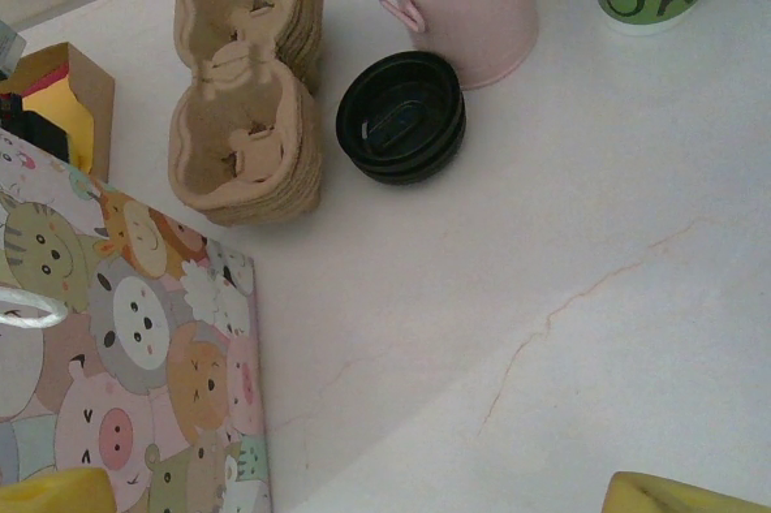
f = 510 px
- how much to nudge the hand left or right for the bag located at (98, 328)
A: left 12.1 cm
B: right 12.1 cm
- A
- Would the bag located at (98, 328) remain out ahead of the end effector after it moves 20 cm forward?
A: No
B: Yes
- A
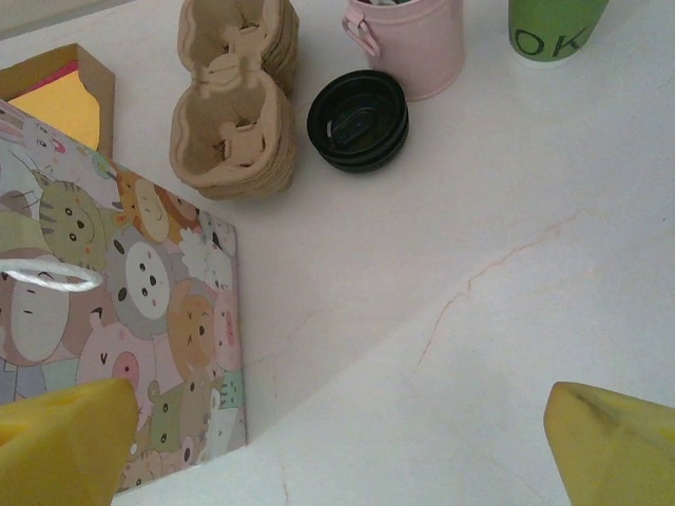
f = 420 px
- how much to nudge the hand left or right for the black round lid located at (357, 121)
- Right 1.5 cm.
- Would the black round lid located at (357, 121) remain out ahead of the end effector after it moves 20 cm forward?
A: No
B: Yes
- B
